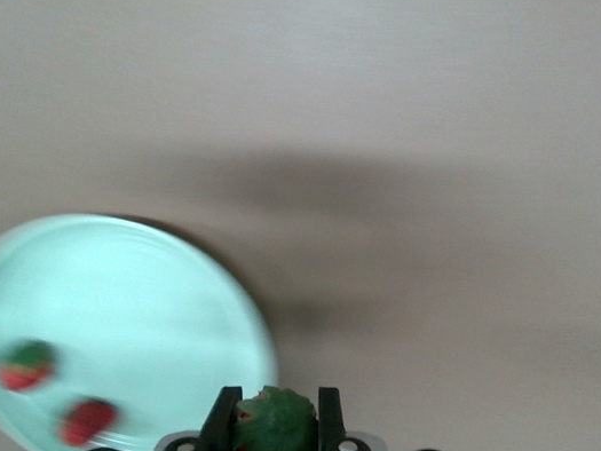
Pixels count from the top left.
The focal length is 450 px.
The distance of the spot at x=548, y=2 from the plate @ x=108, y=310 is about 32 centimeters.
The z-distance from the camera to the spot at x=37, y=120 is 27 centimeters.
In this image, the depth of the spot at x=519, y=101 is roughly 25 centimeters.
